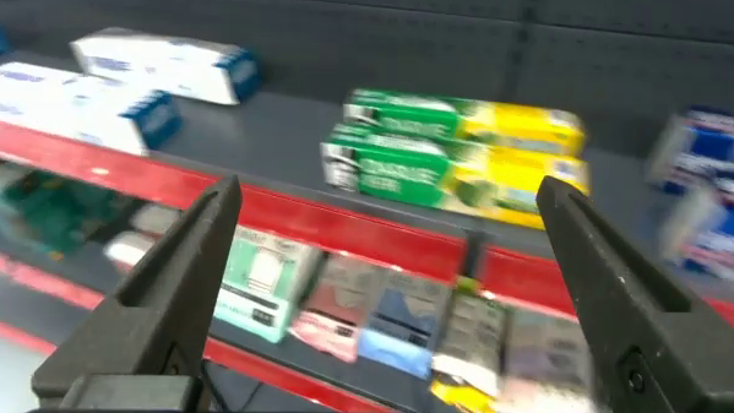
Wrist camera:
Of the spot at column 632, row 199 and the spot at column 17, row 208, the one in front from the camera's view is the spot at column 632, row 199.
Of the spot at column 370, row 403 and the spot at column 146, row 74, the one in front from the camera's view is the spot at column 146, row 74.
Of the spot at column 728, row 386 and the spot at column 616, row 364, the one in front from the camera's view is the spot at column 728, row 386.
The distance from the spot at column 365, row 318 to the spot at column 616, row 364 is 0.572 m.
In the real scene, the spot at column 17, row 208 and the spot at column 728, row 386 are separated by 0.925 m, point to point.
